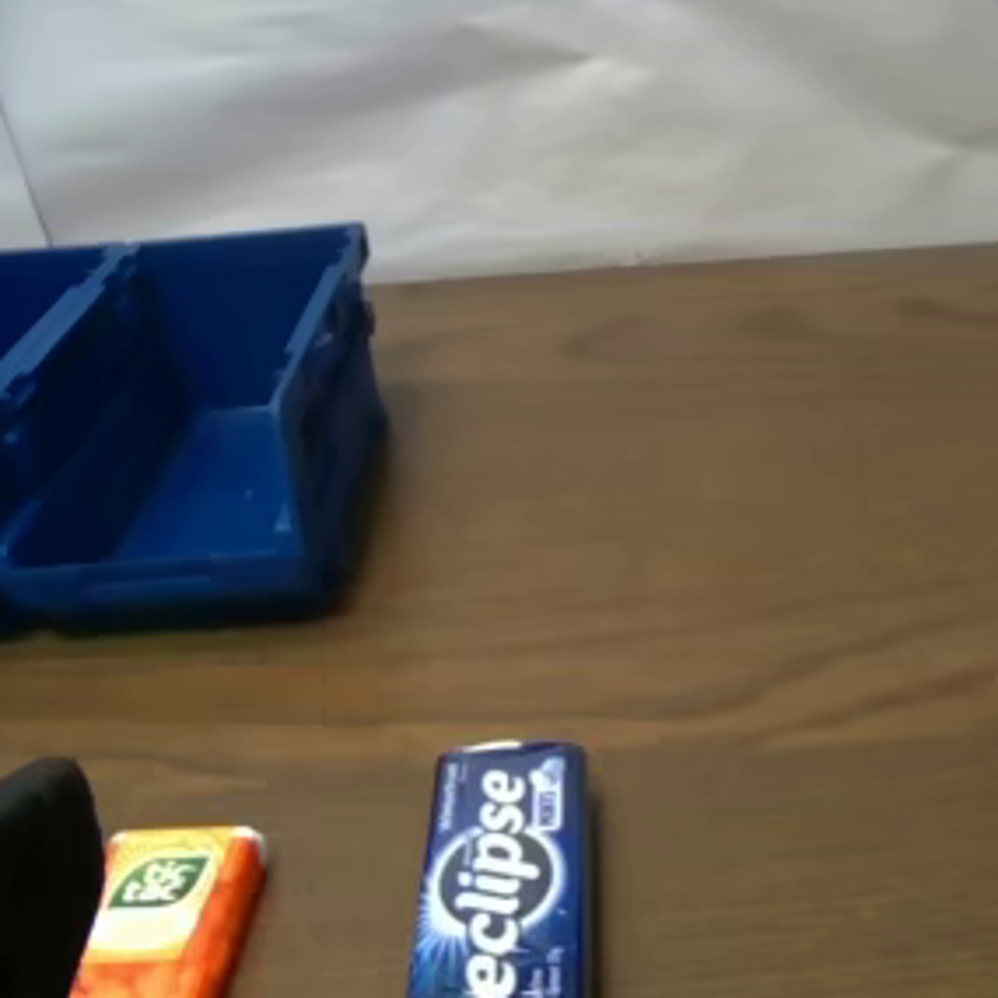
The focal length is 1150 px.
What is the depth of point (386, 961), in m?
0.27
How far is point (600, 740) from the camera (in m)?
0.33
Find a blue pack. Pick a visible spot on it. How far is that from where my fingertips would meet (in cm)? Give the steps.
Where the fingertips would meet: pixel (654, 766), depth ≈ 9.9 cm
Blue pack: pixel (502, 894), depth ≈ 26.1 cm
Forward = object depth - fingertip depth = 26.1 - 9.9 = 16.2 cm
Right of the fingertips ≈ -3.4 cm
Down from the fingertips ≈ 7.9 cm
Total distance = √(forward² + right² + down²) = √(16.2² + (-3.4)² + 7.9²) = 18.3 cm
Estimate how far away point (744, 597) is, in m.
0.38
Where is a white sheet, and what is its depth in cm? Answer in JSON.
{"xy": [761, 15], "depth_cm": 55.6}
